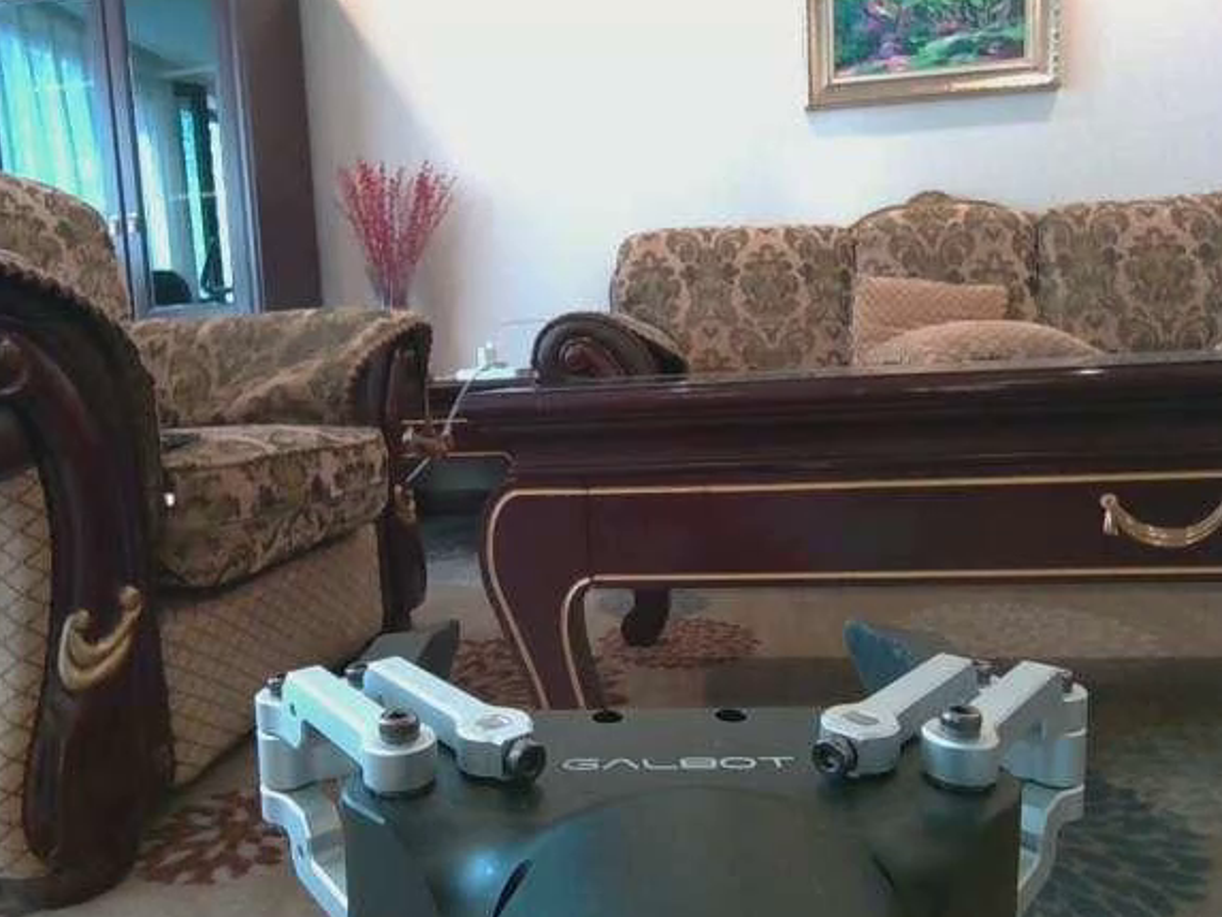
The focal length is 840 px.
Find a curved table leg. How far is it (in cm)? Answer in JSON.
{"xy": [534, 544], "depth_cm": 88.6}
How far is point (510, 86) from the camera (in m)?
3.003
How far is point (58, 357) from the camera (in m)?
0.833
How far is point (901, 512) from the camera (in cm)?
82.4
